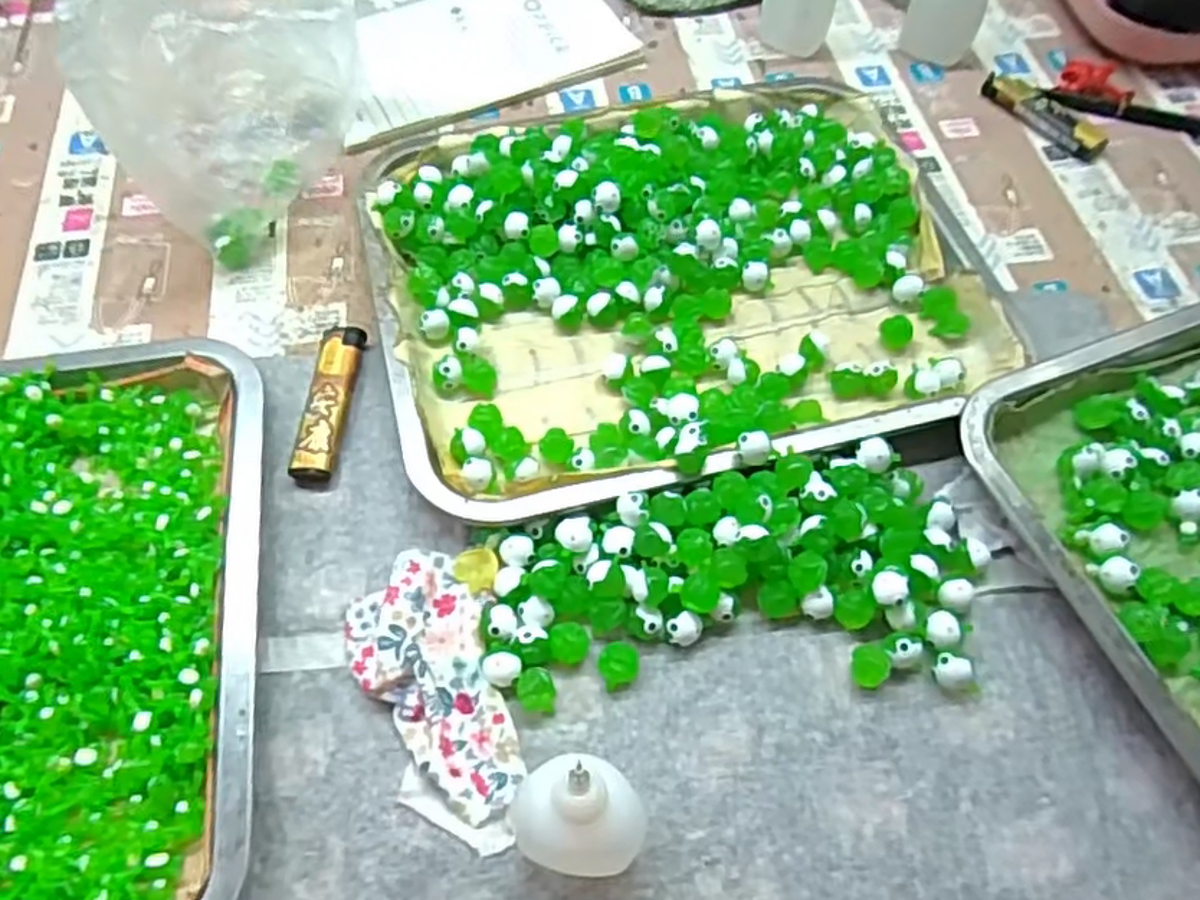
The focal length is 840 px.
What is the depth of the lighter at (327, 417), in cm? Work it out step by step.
Edges: (350, 326), (308, 488)
True size ≈ 7.8 cm
Size in the image = √((350 − 308)² + (488 − 326)²) = 167 px
Depth = focal length × true size ÷ size in the image = 840 × 7.8 ÷ 167 = 39.2 cm
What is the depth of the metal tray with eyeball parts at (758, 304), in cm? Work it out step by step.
Edges: (398, 448), (1004, 308)
True size ≈ 31.8 cm
Size in the image = √((1004 − 398)² + (448 − 308)²) = 622 px
Depth = focal length × true size ÷ size in the image = 840 × 31.8 ÷ 622 = 42.9 cm
